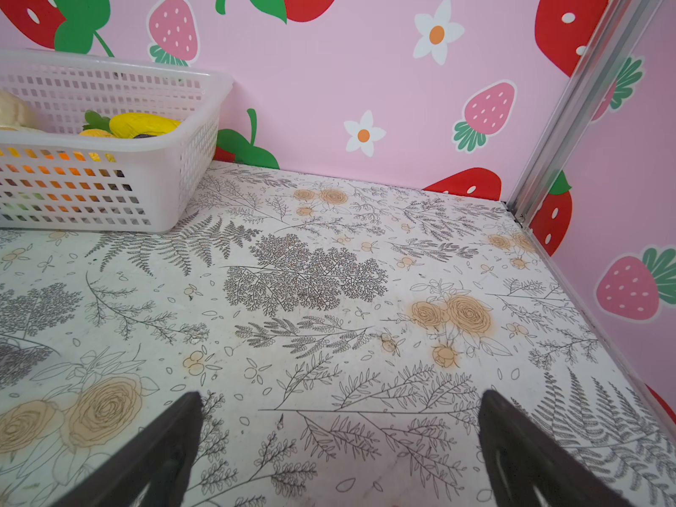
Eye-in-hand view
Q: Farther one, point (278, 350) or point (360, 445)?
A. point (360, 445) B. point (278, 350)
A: B
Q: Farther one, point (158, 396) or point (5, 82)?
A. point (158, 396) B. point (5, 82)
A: B
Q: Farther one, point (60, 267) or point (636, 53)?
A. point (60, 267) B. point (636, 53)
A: B
